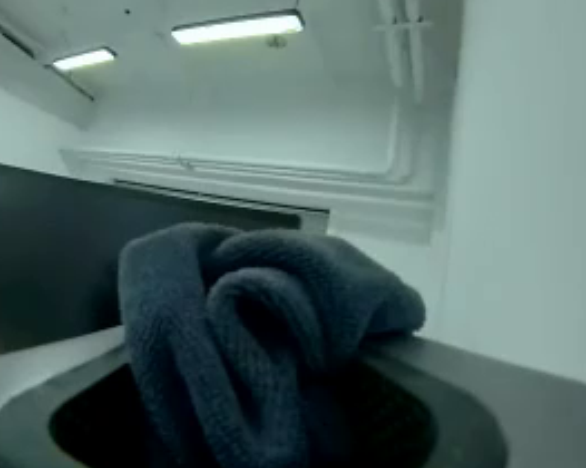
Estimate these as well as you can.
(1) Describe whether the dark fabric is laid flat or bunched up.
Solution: Bunched up
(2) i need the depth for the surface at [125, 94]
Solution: 471 cm
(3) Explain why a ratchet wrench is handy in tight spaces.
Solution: It can turn a bolt with short back-and-forth swings without being lifted off and repositioned.
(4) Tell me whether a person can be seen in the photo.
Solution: No, nobody is visible.
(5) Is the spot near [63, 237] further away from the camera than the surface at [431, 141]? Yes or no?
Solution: No
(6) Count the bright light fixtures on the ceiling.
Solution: There are two bright light fixtures on the ceiling.
